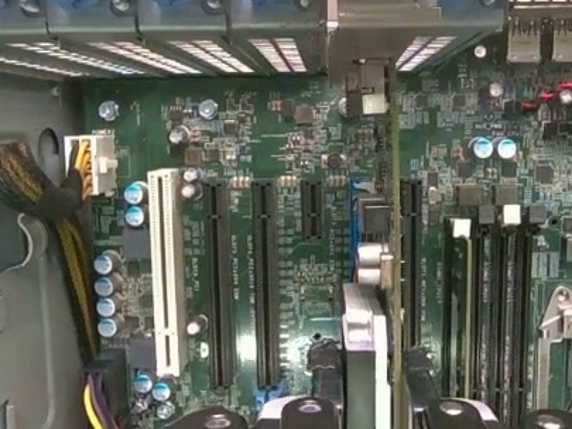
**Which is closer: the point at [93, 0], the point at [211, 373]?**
point at [93, 0]

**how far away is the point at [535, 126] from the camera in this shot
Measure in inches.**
8.8

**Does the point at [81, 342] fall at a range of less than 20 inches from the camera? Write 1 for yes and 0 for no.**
1

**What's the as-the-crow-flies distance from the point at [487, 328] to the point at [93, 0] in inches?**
7.8

